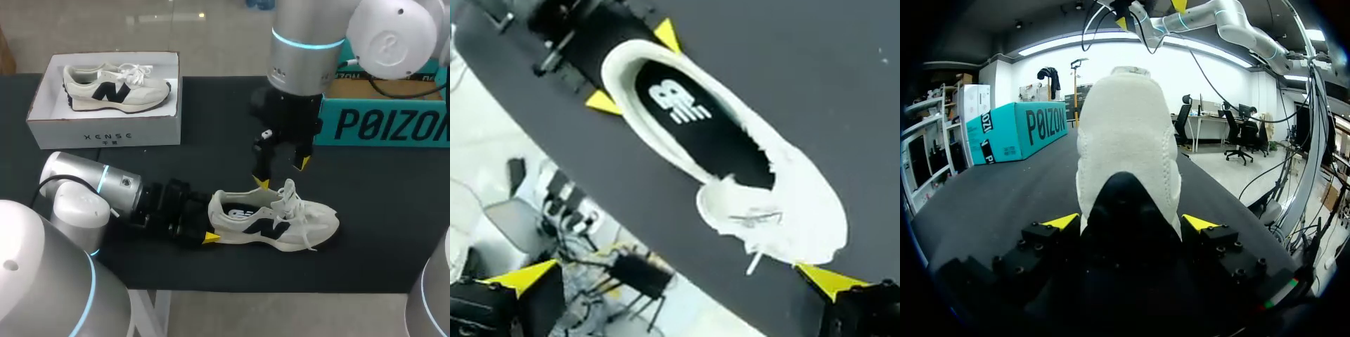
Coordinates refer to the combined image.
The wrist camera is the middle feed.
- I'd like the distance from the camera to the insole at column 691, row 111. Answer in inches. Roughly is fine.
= 12
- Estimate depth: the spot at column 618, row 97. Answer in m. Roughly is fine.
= 0.25
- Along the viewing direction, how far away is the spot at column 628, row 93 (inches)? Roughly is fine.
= 11
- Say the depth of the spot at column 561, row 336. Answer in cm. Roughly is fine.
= 88
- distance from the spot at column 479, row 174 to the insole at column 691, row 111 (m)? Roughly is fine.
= 1.33
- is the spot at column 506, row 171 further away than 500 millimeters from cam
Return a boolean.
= True
